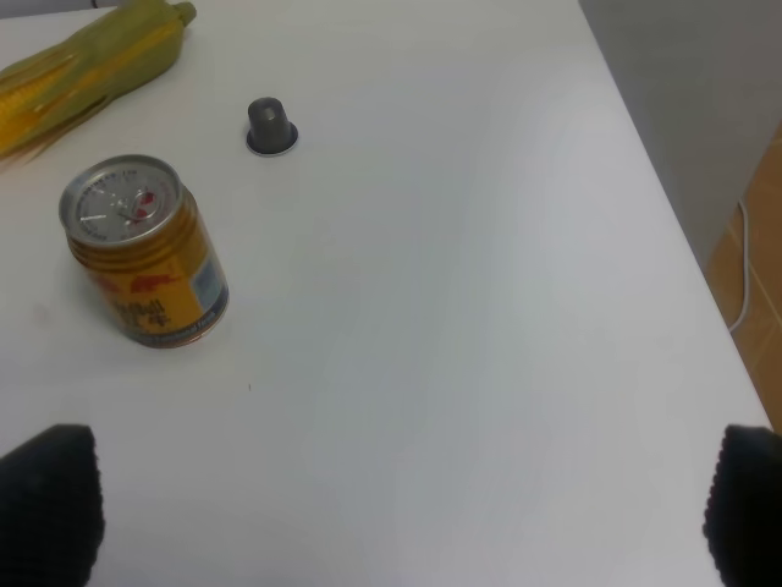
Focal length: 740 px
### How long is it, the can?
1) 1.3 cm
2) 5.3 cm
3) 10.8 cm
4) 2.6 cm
3) 10.8 cm

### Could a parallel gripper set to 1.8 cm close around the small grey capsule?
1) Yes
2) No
2) No

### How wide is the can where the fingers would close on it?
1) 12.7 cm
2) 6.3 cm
2) 6.3 cm

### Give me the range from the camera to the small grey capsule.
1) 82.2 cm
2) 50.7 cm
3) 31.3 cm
2) 50.7 cm

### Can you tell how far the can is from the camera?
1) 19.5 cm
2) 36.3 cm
2) 36.3 cm

